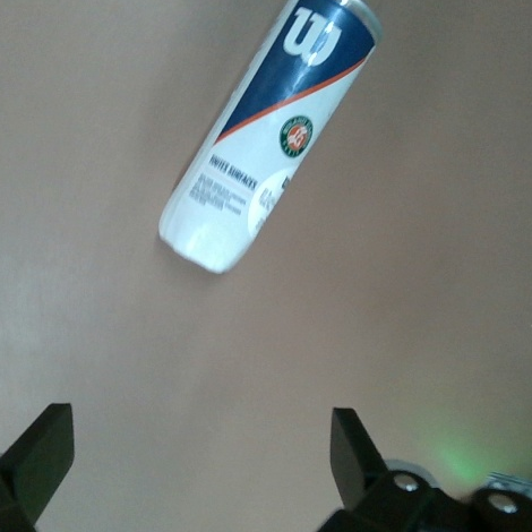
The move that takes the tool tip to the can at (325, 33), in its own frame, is 75 mm to the right, 207 mm up and 150 mm forward.
